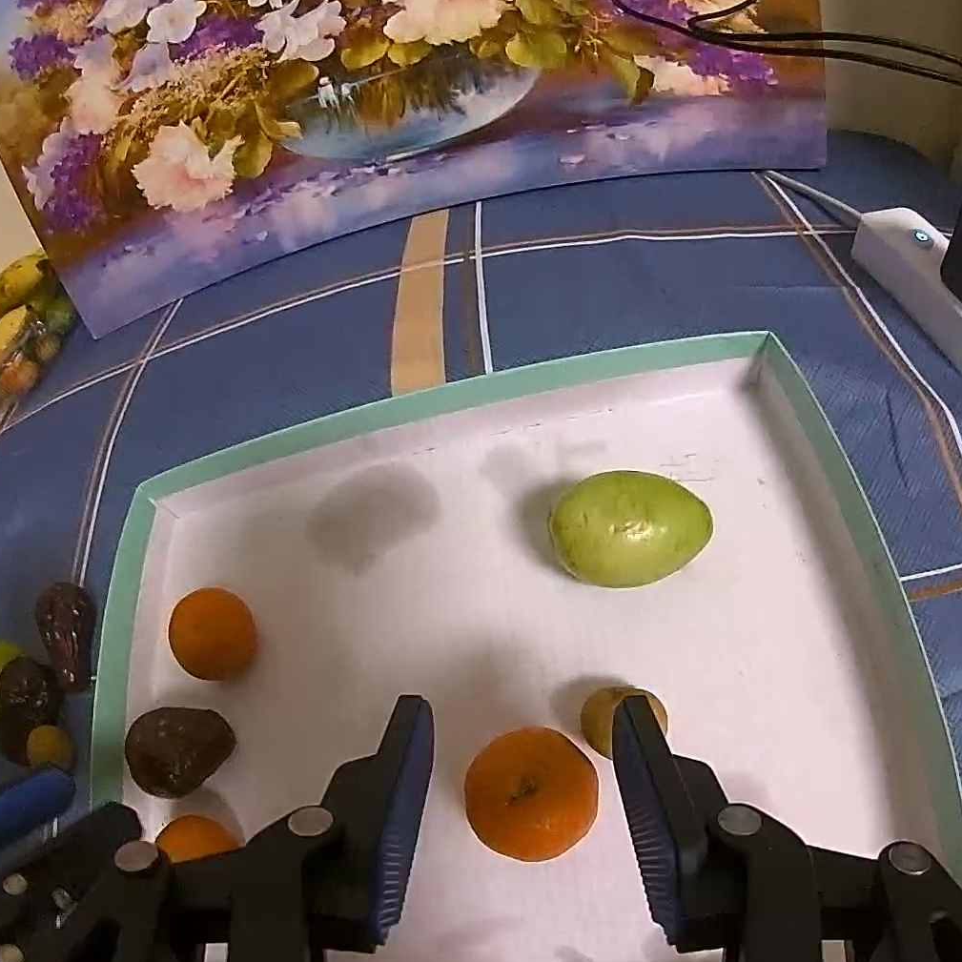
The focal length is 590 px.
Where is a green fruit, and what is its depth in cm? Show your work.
Position in the image: (629, 527)
Edges: (548, 529), (713, 529)
Span in the image = 713 - 548 = 165 px
Real span ≈ 5.4 cm
Distance = focal length * real span / span in the image = 590 * 5.4 / 165 = 19.3 cm
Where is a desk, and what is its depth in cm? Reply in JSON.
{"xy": [853, 306], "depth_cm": 24.8}
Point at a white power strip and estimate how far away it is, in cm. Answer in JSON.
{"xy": [939, 298], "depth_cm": 21.6}
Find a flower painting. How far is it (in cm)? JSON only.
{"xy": [378, 79], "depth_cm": 26.3}
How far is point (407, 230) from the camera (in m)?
0.336
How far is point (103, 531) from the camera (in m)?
0.268
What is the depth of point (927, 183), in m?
0.301
